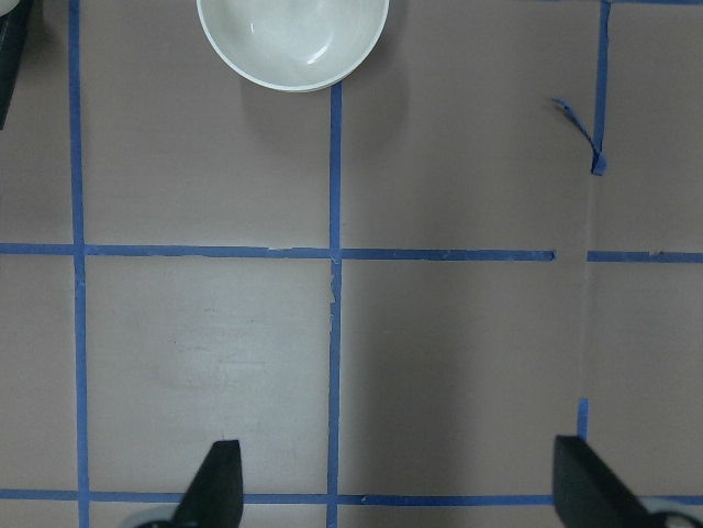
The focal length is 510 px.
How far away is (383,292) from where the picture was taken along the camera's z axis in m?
0.484

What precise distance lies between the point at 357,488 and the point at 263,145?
1.122 feet

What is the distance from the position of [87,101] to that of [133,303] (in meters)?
0.191

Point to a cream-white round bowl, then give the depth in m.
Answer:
(293, 37), 0.460 m

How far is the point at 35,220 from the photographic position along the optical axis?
18.75 inches

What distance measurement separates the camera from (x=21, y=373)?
1.595 feet

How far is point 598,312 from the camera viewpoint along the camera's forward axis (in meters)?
0.487

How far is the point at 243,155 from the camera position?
18.66 inches

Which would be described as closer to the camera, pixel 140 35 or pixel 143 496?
pixel 140 35

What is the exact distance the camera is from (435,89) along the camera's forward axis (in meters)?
0.471

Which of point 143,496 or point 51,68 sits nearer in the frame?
point 51,68

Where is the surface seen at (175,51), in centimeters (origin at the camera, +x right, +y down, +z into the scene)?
(-16.4, -19.7, 46.6)

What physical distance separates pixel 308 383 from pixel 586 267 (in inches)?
11.29

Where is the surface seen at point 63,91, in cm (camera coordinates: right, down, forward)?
(-26.8, -16.0, 46.8)

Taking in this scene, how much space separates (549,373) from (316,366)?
22.5 centimetres

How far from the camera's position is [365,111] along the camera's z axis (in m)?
0.472

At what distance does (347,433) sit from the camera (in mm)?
494
